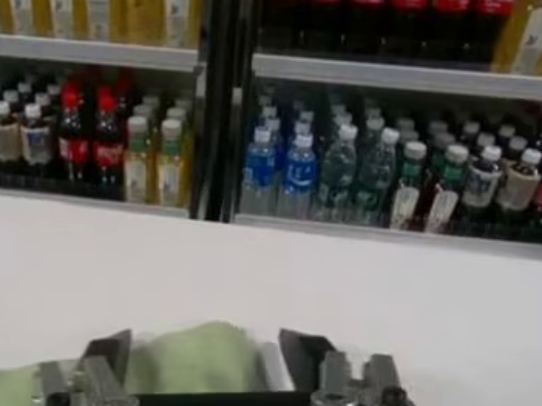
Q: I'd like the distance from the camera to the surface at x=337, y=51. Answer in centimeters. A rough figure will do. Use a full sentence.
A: From the lens, the surface at x=337, y=51 is about 98 cm away.
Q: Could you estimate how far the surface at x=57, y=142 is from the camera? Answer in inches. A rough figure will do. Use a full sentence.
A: The surface at x=57, y=142 sits 41 in from the camera.
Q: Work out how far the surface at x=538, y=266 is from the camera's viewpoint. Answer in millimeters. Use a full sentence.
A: The surface at x=538, y=266 lies at roughly 316 mm from the camera.
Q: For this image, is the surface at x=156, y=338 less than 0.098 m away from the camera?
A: no
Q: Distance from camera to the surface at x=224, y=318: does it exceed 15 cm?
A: yes
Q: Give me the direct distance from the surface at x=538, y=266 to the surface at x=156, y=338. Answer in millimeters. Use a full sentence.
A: Taking depth into account, the surface at x=538, y=266 and the surface at x=156, y=338 are 225 mm apart.
